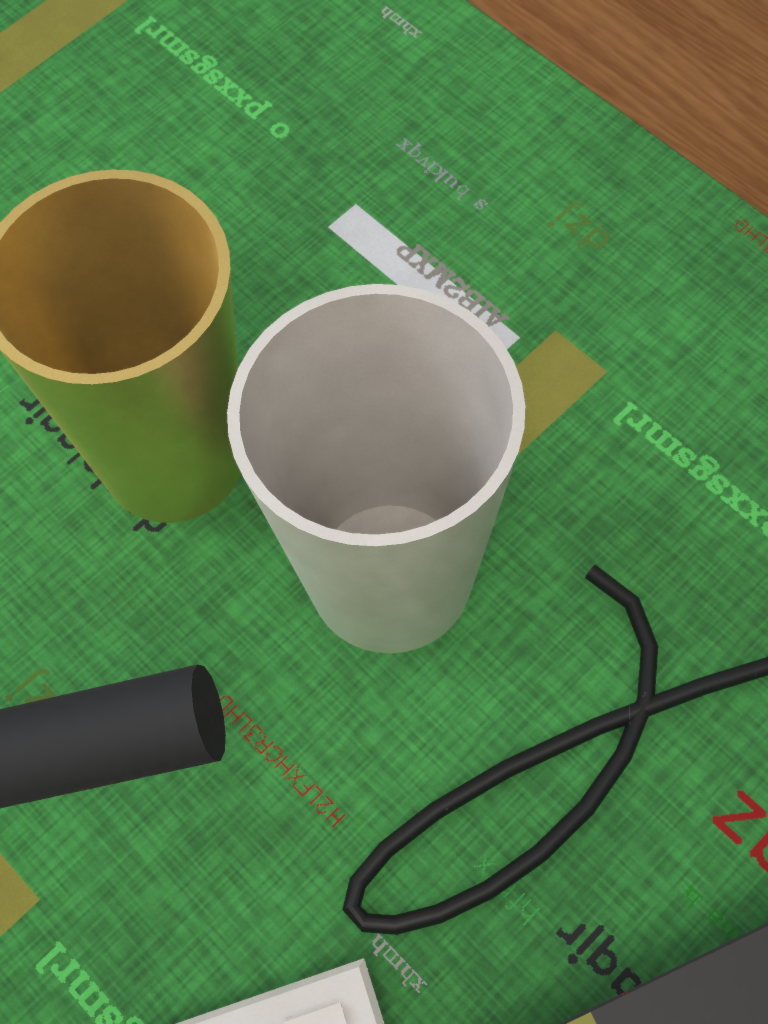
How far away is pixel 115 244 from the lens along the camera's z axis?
407mm

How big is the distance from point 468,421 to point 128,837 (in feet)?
0.520

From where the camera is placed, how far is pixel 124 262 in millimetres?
414

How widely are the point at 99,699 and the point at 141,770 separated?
1.8cm

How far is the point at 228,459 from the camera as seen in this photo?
1.449 feet

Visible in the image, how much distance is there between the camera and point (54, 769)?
0.308m

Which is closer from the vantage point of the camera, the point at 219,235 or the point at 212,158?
the point at 219,235

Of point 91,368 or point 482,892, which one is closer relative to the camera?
point 482,892

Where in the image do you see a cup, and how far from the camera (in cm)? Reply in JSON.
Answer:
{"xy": [379, 454], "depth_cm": 42.9}

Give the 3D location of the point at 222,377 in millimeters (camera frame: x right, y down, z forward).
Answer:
(-45, -38, 396)

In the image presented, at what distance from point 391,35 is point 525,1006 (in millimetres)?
356

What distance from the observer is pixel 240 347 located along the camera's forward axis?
1.597 ft

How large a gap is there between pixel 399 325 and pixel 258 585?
0.113 metres

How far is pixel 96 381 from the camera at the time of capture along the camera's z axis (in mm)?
358

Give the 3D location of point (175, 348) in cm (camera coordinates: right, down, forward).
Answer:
(-5.3, -4.2, 36.1)

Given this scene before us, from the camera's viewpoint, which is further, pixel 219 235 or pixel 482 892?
pixel 482 892

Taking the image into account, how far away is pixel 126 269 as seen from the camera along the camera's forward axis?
41.7 centimetres

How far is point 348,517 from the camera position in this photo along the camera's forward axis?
453mm
